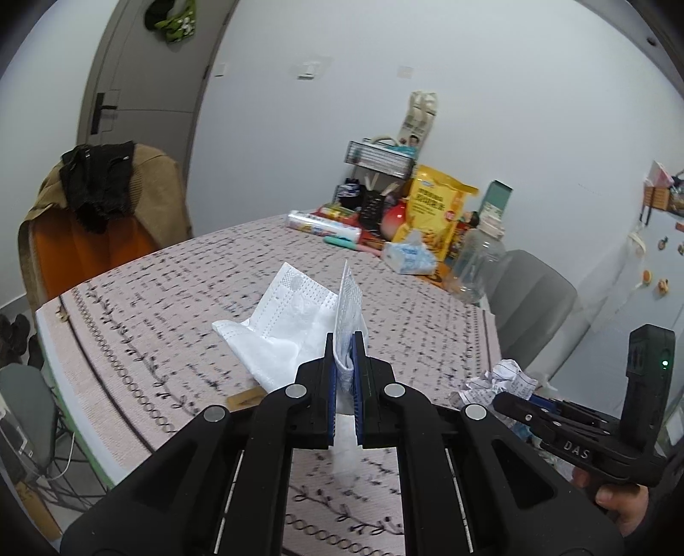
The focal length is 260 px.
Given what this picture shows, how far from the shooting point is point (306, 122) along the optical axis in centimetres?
114.6

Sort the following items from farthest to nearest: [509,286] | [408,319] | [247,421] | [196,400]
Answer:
[509,286]
[408,319]
[196,400]
[247,421]

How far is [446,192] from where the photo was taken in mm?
755

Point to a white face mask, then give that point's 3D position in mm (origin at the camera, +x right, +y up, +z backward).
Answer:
[290,316], at (-33, -28, -169)

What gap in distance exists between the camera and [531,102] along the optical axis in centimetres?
70.3

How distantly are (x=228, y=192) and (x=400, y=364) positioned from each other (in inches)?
59.07

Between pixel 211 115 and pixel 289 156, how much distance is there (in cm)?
74.1

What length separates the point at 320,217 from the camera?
0.745 meters

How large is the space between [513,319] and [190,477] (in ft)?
3.412

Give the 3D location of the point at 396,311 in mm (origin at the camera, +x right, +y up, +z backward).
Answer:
(105, -72, -500)

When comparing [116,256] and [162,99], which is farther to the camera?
[162,99]

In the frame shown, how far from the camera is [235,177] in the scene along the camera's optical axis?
1.416m

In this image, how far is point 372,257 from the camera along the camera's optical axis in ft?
2.272

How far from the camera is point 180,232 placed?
624mm

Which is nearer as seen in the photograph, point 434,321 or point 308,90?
point 434,321

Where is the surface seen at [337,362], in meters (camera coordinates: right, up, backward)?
(-0.002, -0.036, -0.103)

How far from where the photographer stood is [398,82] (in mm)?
914

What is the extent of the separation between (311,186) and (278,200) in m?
0.211

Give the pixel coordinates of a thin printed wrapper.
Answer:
(349, 299)
